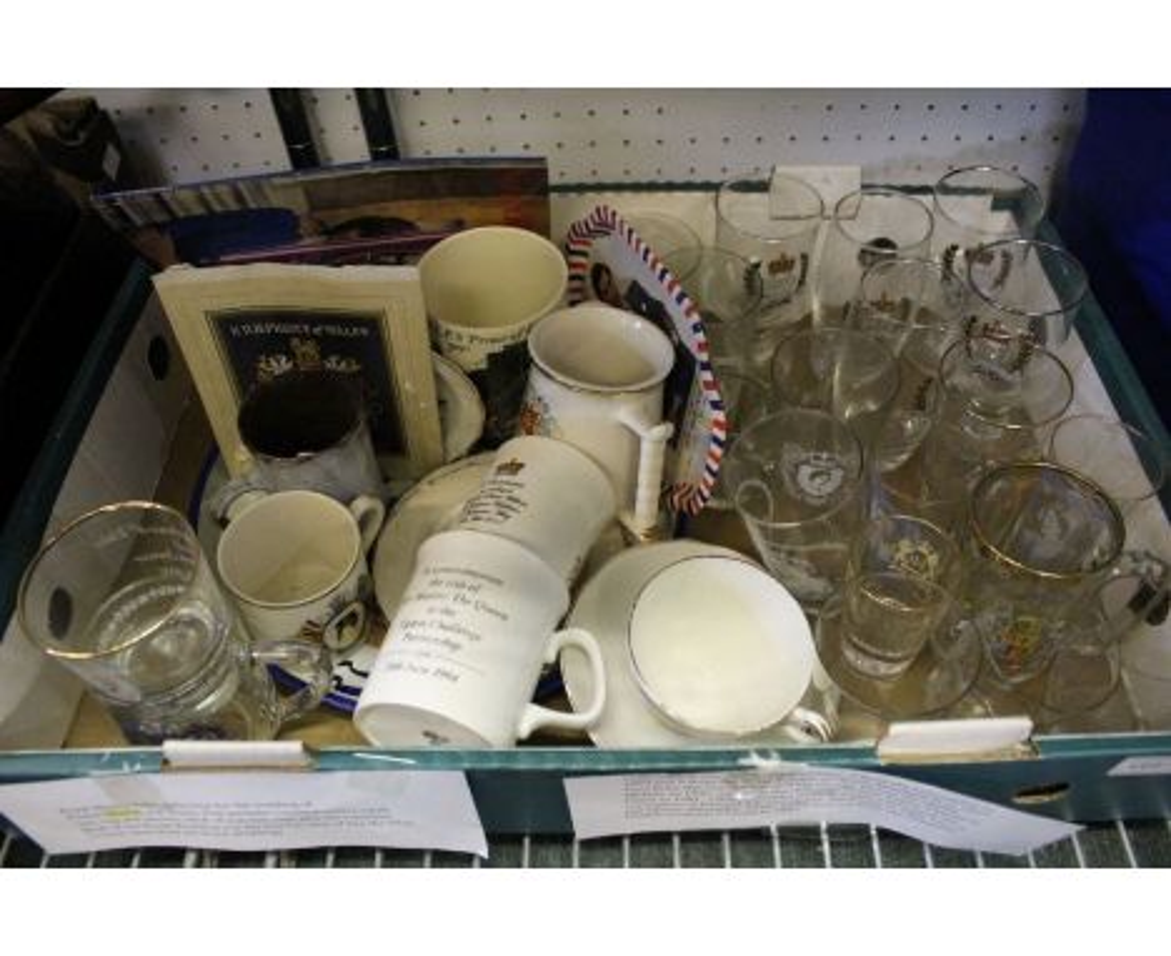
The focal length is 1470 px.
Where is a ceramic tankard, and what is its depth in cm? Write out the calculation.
Location: (604, 399)
Edge pixels: (571, 309), (651, 529)
Size in the image = sqrt((651 - 571)^2 + (529 - 309)^2) = 234 px
Physical size ≈ 11.1 cm
Distance = focal length * physical size / size in the image = 1470 * 11.1 / 234 = 69.7 cm
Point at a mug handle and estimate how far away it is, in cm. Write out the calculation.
Location: (646, 469)
Edge pixels: (644, 416), (646, 534)
Size in the image = sqrt((646 - 644)^2 + (534 - 416)^2) = 118 px
Physical size ≈ 5.5 cm
Distance = focal length * physical size / size in the image = 1470 * 5.5 / 118 = 68.5 cm
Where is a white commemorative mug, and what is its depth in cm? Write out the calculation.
Location: (474, 649)
Edge pixels: (391, 744), (544, 564)
Size in the image = sqrt((544 - 391)^2 + (744 - 564)^2) = 236 px
Physical size ≈ 10.0 cm
Distance = focal length * physical size / size in the image = 1470 * 10.0 / 236 = 62.3 cm
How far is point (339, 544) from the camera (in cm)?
71.3
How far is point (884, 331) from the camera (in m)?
0.785
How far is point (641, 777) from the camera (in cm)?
60.4
